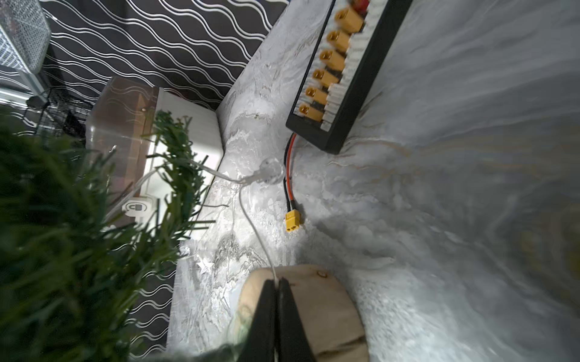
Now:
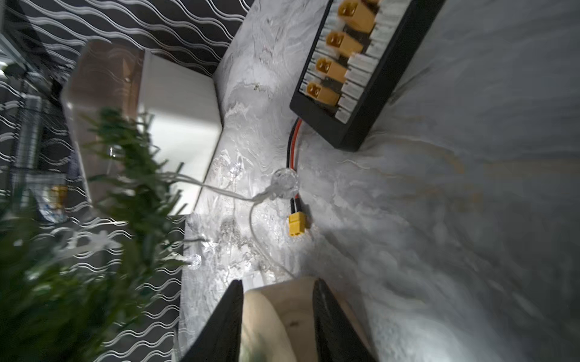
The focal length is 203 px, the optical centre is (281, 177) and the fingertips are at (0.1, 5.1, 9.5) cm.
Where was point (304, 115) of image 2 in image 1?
[297, 129]
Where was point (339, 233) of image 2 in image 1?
[328, 221]
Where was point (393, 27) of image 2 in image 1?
[356, 66]
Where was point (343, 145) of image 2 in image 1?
[328, 148]
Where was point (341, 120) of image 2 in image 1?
[325, 129]
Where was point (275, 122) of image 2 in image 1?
[272, 141]
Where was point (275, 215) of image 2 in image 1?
[272, 219]
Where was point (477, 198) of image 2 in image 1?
[418, 172]
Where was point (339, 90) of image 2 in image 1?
[322, 109]
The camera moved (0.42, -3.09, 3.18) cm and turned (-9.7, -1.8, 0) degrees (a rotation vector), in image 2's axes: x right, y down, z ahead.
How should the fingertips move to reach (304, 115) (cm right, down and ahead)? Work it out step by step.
In image 1: (297, 129)
Lens distortion: small
With the camera's turn undone = (297, 129) rotated by (9.7, 1.8, 0) degrees = (305, 91)
Disparity in y = 91 - 115 = -24 px
Pixels from centre = 91 - 177 = -86 px
Depth = (focal length * move down - pixels from centre * move ahead) / disparity = (203 * (-3.09) - (-86) * 3.18) / (-24) = (-627.27 - (-273.48)) / (-24) = -353.79 / (-24) = 14.7 cm
Right of the camera ~ 1.7 cm
Down from the camera ~ -4.3 cm
Offset = (right, down, depth) - fingertips = (1.7, -4.3, 14.7) - (0.1, 5.1, 9.5) = (1.6, -9.4, 5.2) cm
Is that point where the fingertips would close? no
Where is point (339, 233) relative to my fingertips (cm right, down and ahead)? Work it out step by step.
In image 1: (328, 221)
Lens distortion: small
With the camera's turn undone = (328, 221) rotated by (9.7, 1.8, 0) degrees = (334, 186)
Disparity in y = 186 - 233 = -47 px
Pixels from centre = 186 - 177 = 9 px
Depth = (focal length * move down - pixels from centre * move ahead) / disparity = (203 * (-3.09) - 9 * 3.18) / (-47) = (-627.27 - 28.62) / (-47) = -655.89 / (-47) = 14.0 cm
Right of the camera ~ 4.1 cm
Down from the camera ~ 3.6 cm
Offset = (right, down, depth) - fingertips = (4.1, 3.6, 14.0) - (0.1, 5.1, 9.5) = (4.0, -1.5, 4.5) cm
Is that point where the fingertips would close? no
